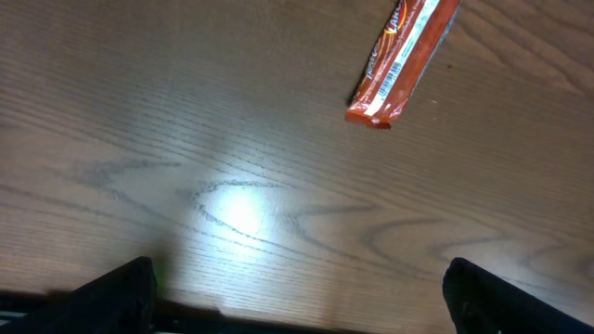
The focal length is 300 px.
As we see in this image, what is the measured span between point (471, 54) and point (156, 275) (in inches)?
16.32

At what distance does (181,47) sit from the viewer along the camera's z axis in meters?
0.261

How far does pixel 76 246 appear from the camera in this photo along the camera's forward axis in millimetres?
326

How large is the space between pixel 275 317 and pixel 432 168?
27.6cm

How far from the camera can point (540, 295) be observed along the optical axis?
438mm

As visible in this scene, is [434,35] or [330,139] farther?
[330,139]

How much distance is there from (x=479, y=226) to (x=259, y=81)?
320 mm

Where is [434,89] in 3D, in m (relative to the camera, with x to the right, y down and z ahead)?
(0.135, -0.078, 0.299)

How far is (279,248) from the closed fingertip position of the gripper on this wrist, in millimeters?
269

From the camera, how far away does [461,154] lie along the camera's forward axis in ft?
1.090

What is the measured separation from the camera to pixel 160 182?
30.8cm

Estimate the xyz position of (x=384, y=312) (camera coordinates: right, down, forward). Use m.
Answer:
(0.120, 0.202, 0.418)

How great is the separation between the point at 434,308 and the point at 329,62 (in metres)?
0.371

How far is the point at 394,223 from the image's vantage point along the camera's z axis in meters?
0.359

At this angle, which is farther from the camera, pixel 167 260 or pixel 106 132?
pixel 167 260

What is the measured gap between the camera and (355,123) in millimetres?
305

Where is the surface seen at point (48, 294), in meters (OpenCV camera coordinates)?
(-0.291, 0.148, 0.347)

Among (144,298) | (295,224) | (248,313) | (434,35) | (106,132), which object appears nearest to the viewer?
(144,298)

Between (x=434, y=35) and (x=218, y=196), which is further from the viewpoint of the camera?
(x=218, y=196)

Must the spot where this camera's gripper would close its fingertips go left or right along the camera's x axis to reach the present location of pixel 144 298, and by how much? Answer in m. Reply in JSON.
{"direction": "left", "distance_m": 0.046}

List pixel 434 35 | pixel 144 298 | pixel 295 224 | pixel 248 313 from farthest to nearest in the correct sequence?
pixel 248 313 → pixel 295 224 → pixel 434 35 → pixel 144 298

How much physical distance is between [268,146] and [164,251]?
17.3 centimetres

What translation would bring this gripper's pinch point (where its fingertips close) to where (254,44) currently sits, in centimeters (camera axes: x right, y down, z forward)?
(-3.8, -14.3, 17.1)

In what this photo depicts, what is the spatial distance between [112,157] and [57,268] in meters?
0.158

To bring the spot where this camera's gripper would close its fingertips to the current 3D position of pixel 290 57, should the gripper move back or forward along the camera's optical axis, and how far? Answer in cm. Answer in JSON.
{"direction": "forward", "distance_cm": 17.8}

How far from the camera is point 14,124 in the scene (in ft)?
0.888

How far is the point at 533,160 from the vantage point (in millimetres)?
345
